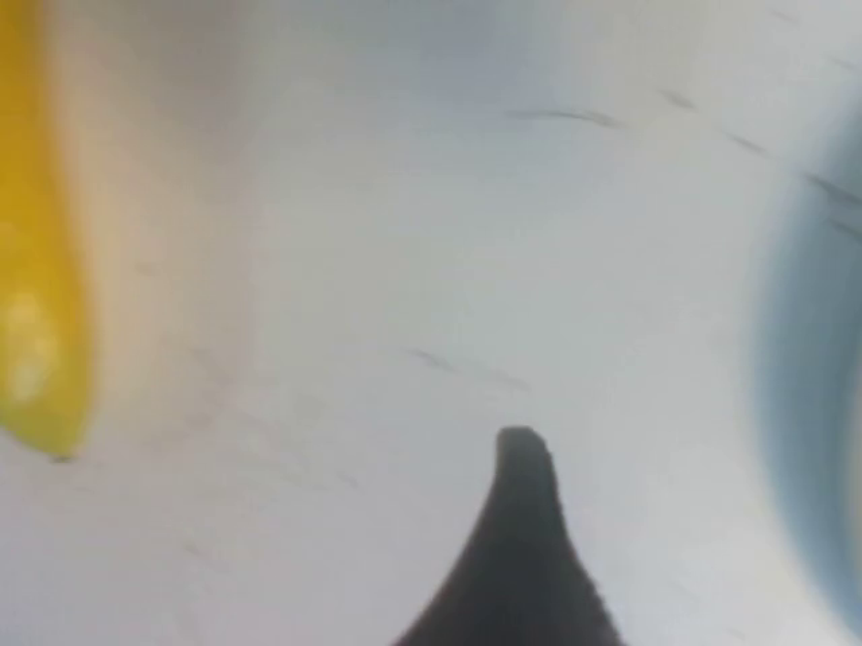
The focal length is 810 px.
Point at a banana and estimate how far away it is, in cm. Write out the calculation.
Position in the image: (34, 283)
Opposite edges: (47, 73), (47, 452)
Size in the image = 452 - 73 = 379 px
Physical size ≈ 9.2 cm
Distance from the camera = focal length × physical size / size in the image = 810 × 9.2 / 379 = 19.7 cm
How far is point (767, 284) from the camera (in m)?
0.20
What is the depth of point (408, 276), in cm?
20.9
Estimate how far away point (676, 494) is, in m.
0.22
